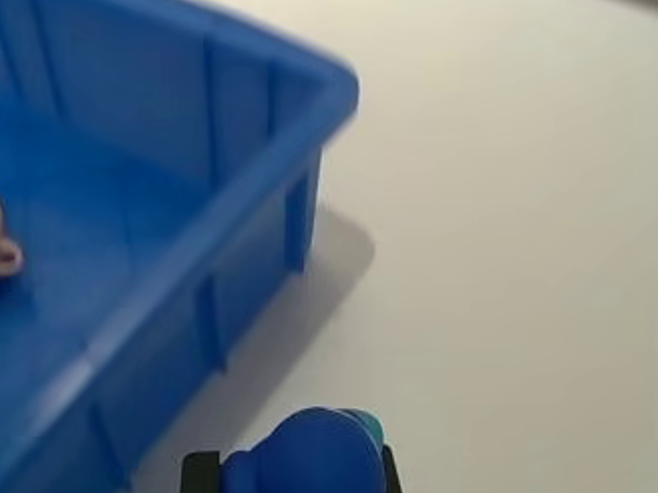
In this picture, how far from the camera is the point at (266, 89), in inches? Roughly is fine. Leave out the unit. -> 10
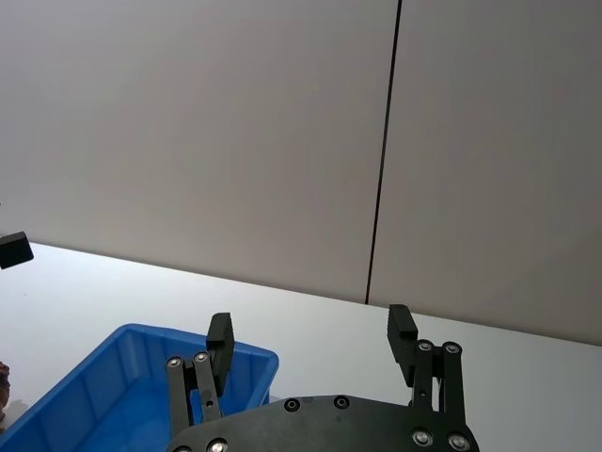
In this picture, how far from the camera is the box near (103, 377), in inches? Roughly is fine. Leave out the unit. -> 14
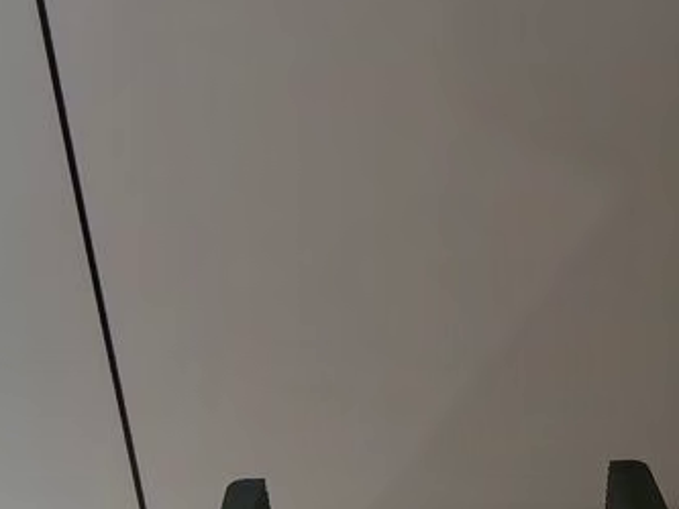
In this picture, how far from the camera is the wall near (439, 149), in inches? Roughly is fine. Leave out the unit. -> 19
